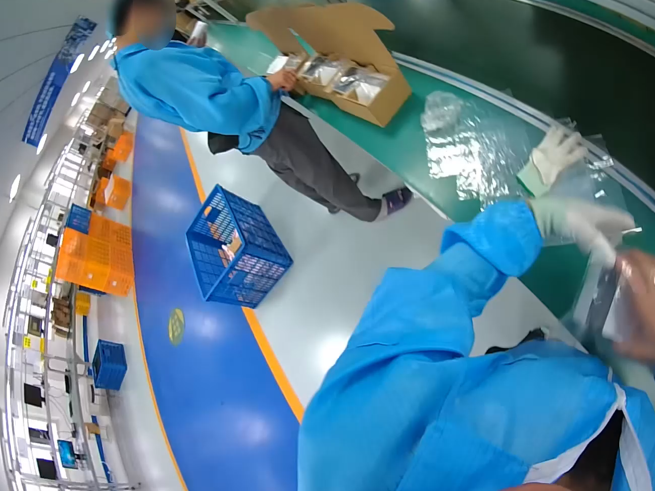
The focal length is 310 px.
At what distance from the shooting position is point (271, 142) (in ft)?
3.670

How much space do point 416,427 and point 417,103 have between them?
82.0 centimetres

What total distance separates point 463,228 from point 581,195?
378 millimetres

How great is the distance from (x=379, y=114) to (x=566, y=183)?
51.5 centimetres

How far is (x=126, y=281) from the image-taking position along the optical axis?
4.665m

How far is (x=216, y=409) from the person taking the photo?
7.708 feet

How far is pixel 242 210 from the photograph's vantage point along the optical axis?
219.3 cm

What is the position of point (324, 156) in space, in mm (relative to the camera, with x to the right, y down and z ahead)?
(-16, -387, 1320)

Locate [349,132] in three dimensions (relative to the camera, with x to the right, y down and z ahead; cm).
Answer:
(7.0, -36.3, 94.9)

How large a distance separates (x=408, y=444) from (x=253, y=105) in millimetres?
991

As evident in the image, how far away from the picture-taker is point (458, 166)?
658mm

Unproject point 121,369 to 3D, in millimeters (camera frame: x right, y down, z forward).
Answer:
(-3758, 2328, 4431)

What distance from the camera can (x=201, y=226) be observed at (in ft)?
7.982

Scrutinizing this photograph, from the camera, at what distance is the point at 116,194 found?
673.1 cm

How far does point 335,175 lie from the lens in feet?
4.647

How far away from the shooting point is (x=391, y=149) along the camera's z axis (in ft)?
2.658
